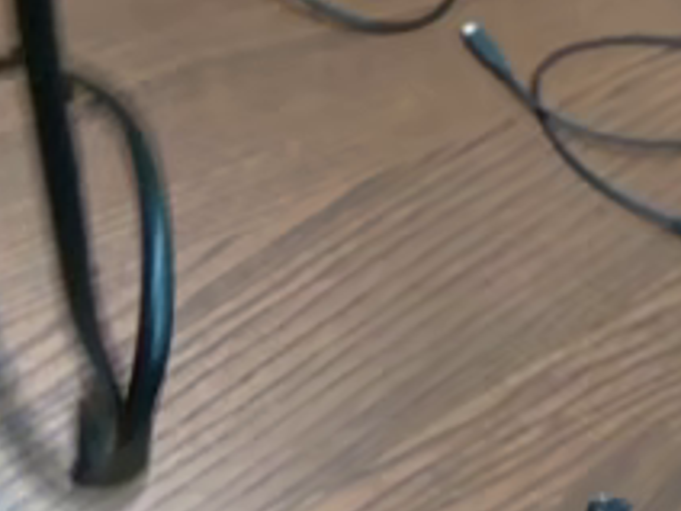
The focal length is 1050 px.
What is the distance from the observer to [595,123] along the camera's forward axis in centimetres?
59.7

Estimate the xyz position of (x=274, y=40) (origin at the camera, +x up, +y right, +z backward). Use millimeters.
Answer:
(117, -36, -558)

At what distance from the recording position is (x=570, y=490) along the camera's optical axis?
0.453 metres

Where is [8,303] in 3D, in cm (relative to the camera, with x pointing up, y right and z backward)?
(-1.9, -13.6, -42.0)

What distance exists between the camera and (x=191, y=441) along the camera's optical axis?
1.349 ft

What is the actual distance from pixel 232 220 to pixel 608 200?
0.691ft

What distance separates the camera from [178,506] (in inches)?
15.55

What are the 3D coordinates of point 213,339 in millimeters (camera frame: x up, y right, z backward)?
(-35, -54, -441)

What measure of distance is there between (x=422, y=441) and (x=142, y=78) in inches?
8.76

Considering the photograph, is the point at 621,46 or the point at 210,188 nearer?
the point at 210,188

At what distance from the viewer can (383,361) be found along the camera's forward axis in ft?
1.515

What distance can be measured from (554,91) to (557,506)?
25.5 cm

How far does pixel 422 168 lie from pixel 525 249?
0.214 ft

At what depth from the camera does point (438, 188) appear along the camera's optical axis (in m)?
0.531

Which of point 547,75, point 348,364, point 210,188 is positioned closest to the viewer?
point 348,364

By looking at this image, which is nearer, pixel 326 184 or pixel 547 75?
pixel 326 184

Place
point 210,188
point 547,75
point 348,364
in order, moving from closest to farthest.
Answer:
point 348,364 < point 210,188 < point 547,75

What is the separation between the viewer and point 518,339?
1.614 feet

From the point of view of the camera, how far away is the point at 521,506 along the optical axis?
442 mm

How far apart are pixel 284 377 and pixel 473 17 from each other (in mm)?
285

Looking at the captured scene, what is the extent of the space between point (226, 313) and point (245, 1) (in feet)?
0.670

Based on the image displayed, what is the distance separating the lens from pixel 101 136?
485mm
